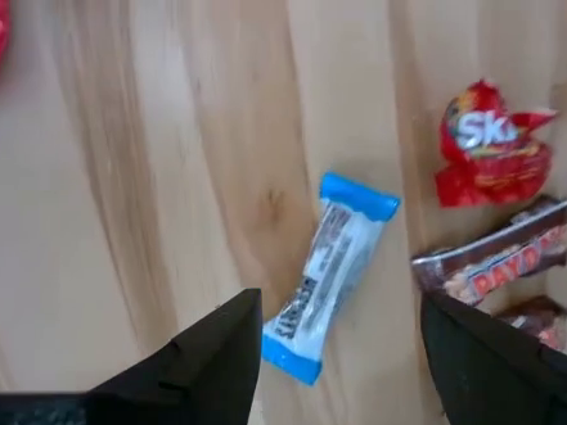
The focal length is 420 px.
If only the right half of the picture were blacked out, would the dark brown bar be mostly blacked out too?
Answer: yes
Which half of the photo could be discarded by mistake without losing the red packet seen at (493, 145), left or right?
Answer: left
Calling sorted(objects, key=lambda o: o.y) on pixel coordinates with y pointing down, which is last, the dark brown bar or the red packet seen at (493, 145)?
Answer: the dark brown bar
Suppose the right side of the image were blacked out. Would the dark brown bar be hidden?
Answer: yes
